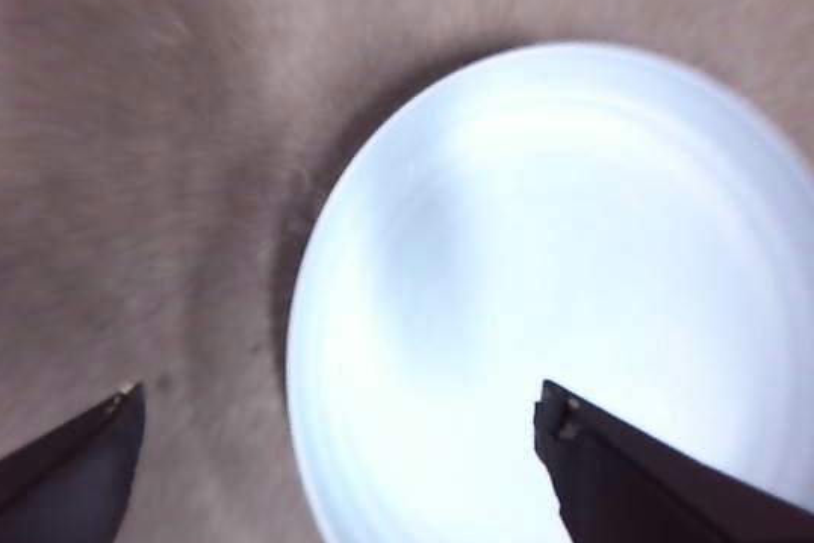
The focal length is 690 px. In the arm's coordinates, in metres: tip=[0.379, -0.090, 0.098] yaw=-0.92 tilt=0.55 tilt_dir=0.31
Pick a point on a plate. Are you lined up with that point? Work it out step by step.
Plate: at (557, 328)
Spot straight below the gripper: (296, 397)
Gap right in the picture ~ 0.091 m
Gap up in the picture ~ 0.021 m
Picture right, in the arm's axes = (cos(yaw), sin(yaw)) = (cos(-0.92), sin(-0.92)) = (0.606, -0.796)
Picture up, in the arm's axes = (-sin(yaw), cos(yaw)) = (0.796, 0.606)
Move = gap right * picture right + gap up * picture up = 0.091 * (0.606, -0.796) + 0.021 * (0.796, 0.606) = (0.072, -0.060) m
New position = tip + move = (0.379, -0.090) + (0.072, -0.060) = (0.451, -0.150) m
Distance to move = sqrt(0.072**2 + (-0.060)**2) = 0.094 m
Lined up (within 0.02 m)? 0.094 >= 0.02, so no
